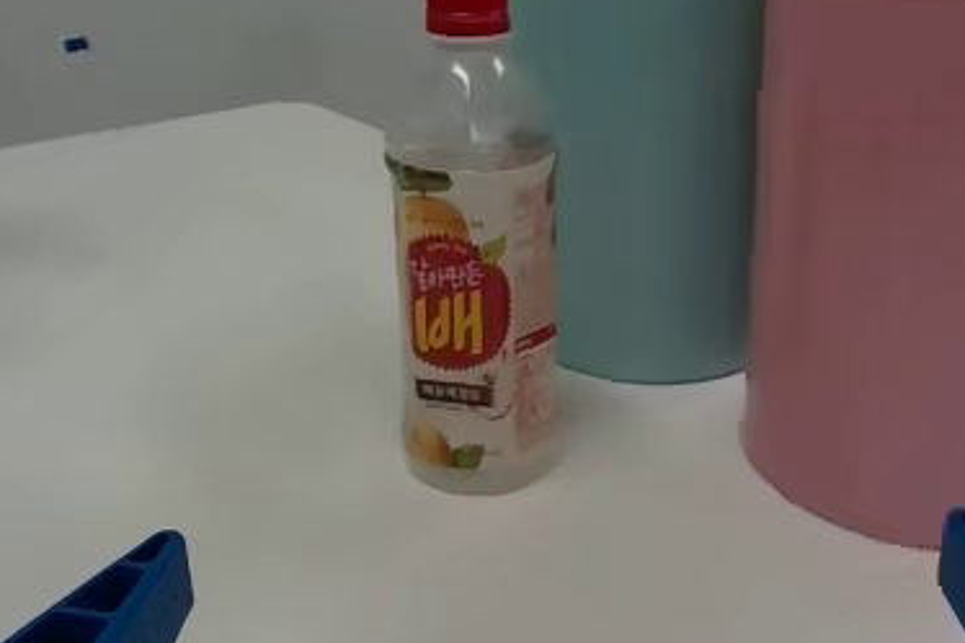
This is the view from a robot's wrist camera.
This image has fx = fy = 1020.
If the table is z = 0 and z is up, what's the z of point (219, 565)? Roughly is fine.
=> 0 in
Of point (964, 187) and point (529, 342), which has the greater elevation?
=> point (964, 187)
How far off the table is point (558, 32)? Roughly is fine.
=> 7 in
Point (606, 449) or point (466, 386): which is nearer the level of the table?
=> point (606, 449)
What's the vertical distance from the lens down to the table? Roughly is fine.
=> 10 in
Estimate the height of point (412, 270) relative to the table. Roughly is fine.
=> 4 in
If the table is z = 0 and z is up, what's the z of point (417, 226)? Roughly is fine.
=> 5 in
